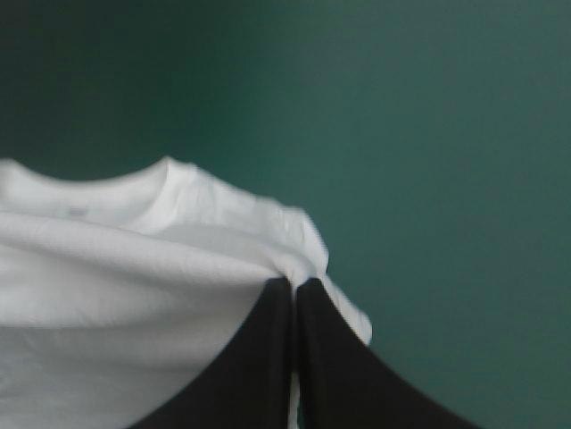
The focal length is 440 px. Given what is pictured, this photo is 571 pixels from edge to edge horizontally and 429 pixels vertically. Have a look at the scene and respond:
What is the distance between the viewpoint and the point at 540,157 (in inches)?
15.39

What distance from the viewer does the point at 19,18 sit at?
478 mm

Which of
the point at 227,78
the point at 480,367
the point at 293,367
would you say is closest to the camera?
the point at 293,367

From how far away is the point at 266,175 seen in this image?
1.334ft

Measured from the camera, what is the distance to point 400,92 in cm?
41.6

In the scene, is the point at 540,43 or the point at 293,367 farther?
the point at 540,43

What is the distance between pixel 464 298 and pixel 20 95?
1.516ft

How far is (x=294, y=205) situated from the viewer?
0.397 meters

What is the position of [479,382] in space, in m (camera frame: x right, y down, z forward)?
(0.153, 0.148, 0.349)

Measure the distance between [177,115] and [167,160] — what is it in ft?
0.152

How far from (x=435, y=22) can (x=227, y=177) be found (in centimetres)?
25.0

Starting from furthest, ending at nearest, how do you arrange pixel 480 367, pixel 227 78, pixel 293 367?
1. pixel 227 78
2. pixel 480 367
3. pixel 293 367

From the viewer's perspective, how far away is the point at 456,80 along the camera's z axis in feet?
1.361

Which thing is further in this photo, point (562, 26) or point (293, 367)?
point (562, 26)

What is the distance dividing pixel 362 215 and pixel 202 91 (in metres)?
0.195

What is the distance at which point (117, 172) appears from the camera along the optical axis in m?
0.419

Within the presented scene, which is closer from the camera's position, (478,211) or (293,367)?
(293,367)

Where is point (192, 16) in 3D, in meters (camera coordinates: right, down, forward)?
(-0.094, -0.181, 0.454)

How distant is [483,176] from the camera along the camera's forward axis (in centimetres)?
39.1

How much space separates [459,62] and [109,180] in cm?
34.9

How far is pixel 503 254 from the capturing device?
1.223 feet

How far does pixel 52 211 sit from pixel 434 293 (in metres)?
0.318

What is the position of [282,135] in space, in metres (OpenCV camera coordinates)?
(-0.002, -0.055, 0.415)
